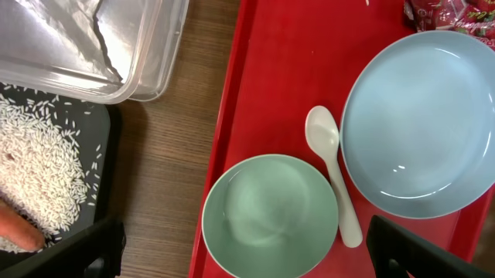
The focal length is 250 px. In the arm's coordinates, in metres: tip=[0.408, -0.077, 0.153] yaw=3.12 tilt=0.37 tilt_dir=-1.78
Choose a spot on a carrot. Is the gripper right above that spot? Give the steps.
Carrot: pixel (18, 231)
Spot straight below the gripper: (237, 164)
Error right in the picture ≈ -0.202 m
Error up in the picture ≈ -0.065 m
Picture right, in the arm's axes = (cos(yaw), sin(yaw)) = (cos(3.12), sin(3.12)) = (-1.000, 0.022)
Picture up, in the arm's axes = (-sin(yaw), cos(yaw)) = (-0.022, -1.000)
Move = error right × picture right + error up × picture up = -0.202 × (-1.000, 0.022) + (-0.065) × (-0.022, -1.000) = (0.203, 0.061) m
New position = tip + move = (0.408, -0.077) + (0.203, 0.061) = (0.611, -0.016) m
Distance to move = √(0.203² + 0.061²) = 0.212 m
Lined up (within 0.02 m)? 0.212 ≥ 0.02, so no
